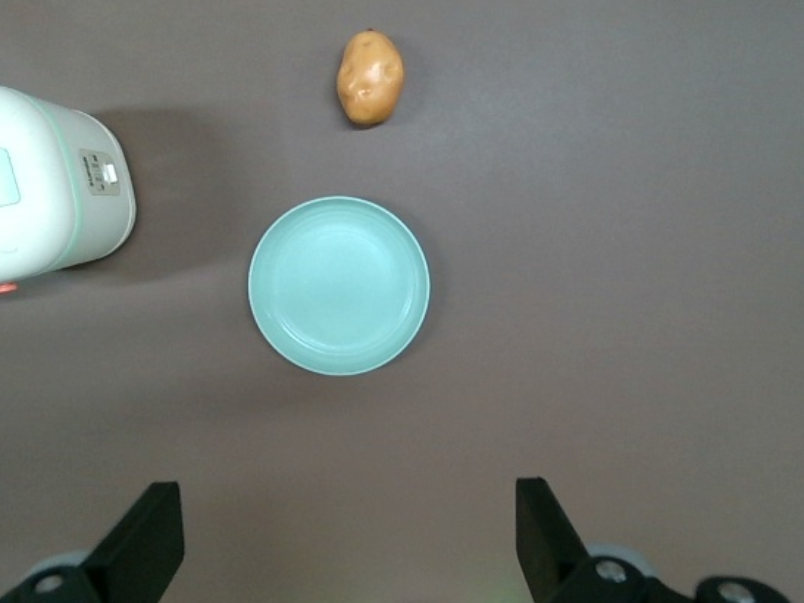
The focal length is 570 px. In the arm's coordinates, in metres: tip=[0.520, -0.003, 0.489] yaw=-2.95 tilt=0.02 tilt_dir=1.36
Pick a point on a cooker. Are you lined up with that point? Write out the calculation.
Cooker: pixel (2, 190)
Going straight down, the gripper lands at: (387, 263)
Error right in the picture ≈ -0.304 m
Error up in the picture ≈ 0.086 m
Picture right, in the arm's axes = (cos(yaw), sin(yaw)) = (cos(-2.95), sin(-2.95)) = (-0.982, -0.190)
Picture up, in the arm's axes = (-sin(yaw), cos(yaw)) = (0.190, -0.982)
Move = error right × picture right + error up × picture up = -0.304 × (-0.982, -0.190) + 0.086 × (0.190, -0.982) = (0.315, -0.027) m
New position = tip + move = (0.520, -0.003) + (0.315, -0.027) = (0.835, -0.030) m
Length of the move = √(0.315² + (-0.027)²) = 0.316 m
Lined up (within 0.02 m)? 0.316 ≥ 0.02, so no
